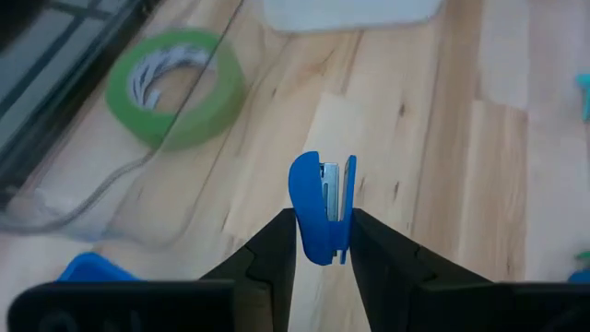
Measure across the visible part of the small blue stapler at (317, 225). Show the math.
Real size ≈ 3.6 cm
Edge pixels: (315, 263), (323, 163)
Apparent size = sqrt((323 - 315)^2 + (263 - 163)^2) = 100 px
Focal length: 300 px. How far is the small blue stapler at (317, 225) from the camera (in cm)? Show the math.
Depth = focal length * real size / apparent size = 300 * 3.6 / 100 = 10.8 cm
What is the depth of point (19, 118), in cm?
27.6
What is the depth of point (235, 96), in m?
0.262
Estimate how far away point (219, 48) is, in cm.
27.8
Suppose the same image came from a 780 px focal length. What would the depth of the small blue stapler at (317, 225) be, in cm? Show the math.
Depth = focal length * real size / apparent size = 780 * 3.6 / 100 = 28.1 cm
